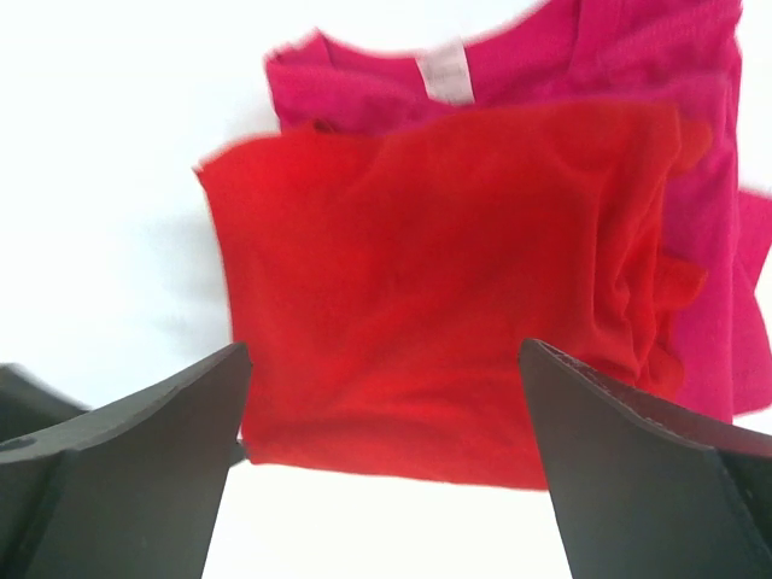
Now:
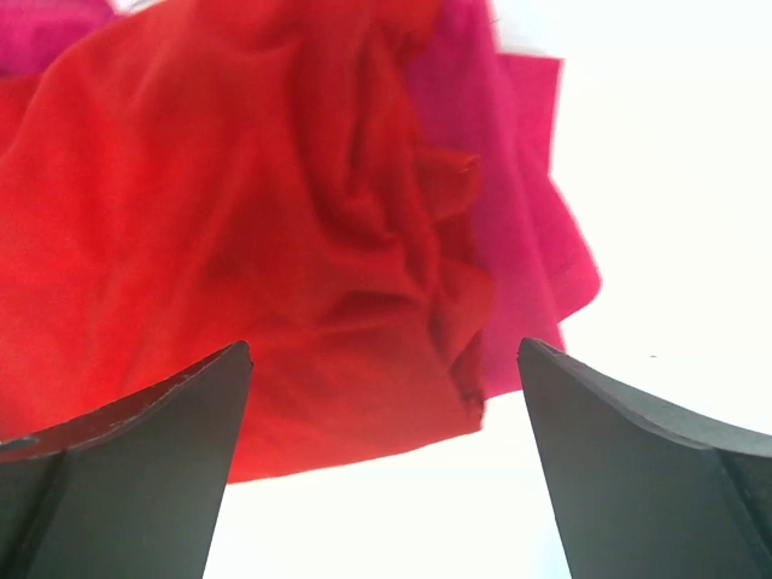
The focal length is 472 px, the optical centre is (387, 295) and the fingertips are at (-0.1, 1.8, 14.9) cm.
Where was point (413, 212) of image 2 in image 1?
[646, 302]
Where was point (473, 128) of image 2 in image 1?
[703, 246]
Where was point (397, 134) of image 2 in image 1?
[651, 241]
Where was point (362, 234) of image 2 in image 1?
[607, 312]
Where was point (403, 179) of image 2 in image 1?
[647, 275]
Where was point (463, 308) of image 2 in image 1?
[660, 387]
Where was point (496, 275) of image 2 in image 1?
[687, 366]
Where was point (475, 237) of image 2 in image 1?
[679, 330]
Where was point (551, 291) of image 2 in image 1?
[732, 389]
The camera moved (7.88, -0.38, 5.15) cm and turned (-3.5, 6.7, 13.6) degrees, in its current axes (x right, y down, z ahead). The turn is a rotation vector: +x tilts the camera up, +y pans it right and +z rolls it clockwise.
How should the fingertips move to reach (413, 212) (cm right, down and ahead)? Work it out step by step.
Match in image 1: (646, 302)
Lens distortion: small
Corrected for the turn = (646, 302) rotated by (3.5, -6.7, -13.6) degrees = (571, 222)
Shift in x = 571 − 413 = 158 px
Pixels from centre = 571 − 387 = 184 px
Depth = (focal length × move right − pixels from centre × move ahead) / shift = (472 × 7.88 − 184 × 5.15) / 158 = (3719.36 − 947.6) / 158 = 2771.76 / 158 = 17.5 cm
Right of the camera = (x − centre x) × depth / focal length = (413 − 387) × 17.5 / 472 = 1.0 cm
Down from the camera = (y − centre y) × depth / focal length = (212 − 295) × 17.5 / 472 = -3.1 cm
From the fingertips = (right, down, depth) − fingertips = (1.0, -3.1, 17.5) − (-0.1, 1.8, 14.9) = (1.1, -4.9, 2.6) cm
Would the fingertips close on that exact spot? no
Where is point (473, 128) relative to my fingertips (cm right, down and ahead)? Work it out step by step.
Match in image 1: (703, 246)
Lens distortion: small
Corrected for the turn = (703, 246) rotated by (3.5, -6.7, -13.6) degrees = (610, 158)
Shift in x = 610 − 473 = 137 px
Pixels from centre = 610 − 387 = 223 px
Depth = (focal length × move right − pixels from centre × move ahead) / shift = (472 × 7.88 − 223 × 5.15) / 137 = (3719.36 − 1148.45) / 137 = 2570.91 / 137 = 18.8 cm
Right of the camera = (x − centre x) × depth / focal length = (473 − 387) × 18.8 / 472 = 3.4 cm
Down from the camera = (y − centre y) × depth / focal length = (128 − 295) × 18.8 / 472 = -6.7 cm
From the fingertips = (right, down, depth) − fingertips = (3.4, -6.7, 18.8) − (-0.1, 1.8, 14.9) = (3.5, -8.5, 3.9) cm
Would the fingertips close on that exact spot? no
